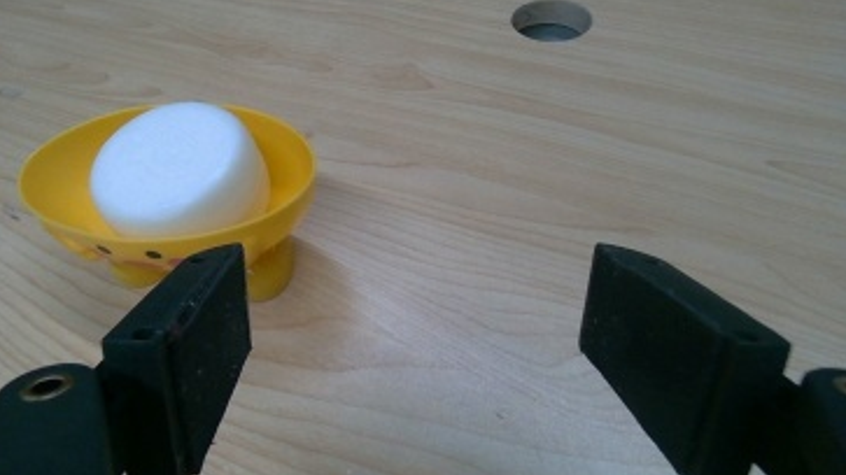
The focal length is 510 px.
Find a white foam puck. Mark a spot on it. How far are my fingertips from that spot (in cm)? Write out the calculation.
Where the fingertips would meet: pixel (414, 287), depth ≈ 11.2 cm
White foam puck: pixel (175, 168), depth ≈ 18.5 cm
Ahead = object depth - fingertip depth = 18.5 - 11.2 = 7.3 cm
Right of the fingertips ≈ -8.2 cm
Down from the fingertips ≈ -3.9 cm
Distance = √(ahead² + right² + down²) = √(7.3² + (-8.2)² + (-3.9)²) = 11.7 cm
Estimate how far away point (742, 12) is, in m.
0.308
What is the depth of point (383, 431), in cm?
18.6
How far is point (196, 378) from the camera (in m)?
0.076
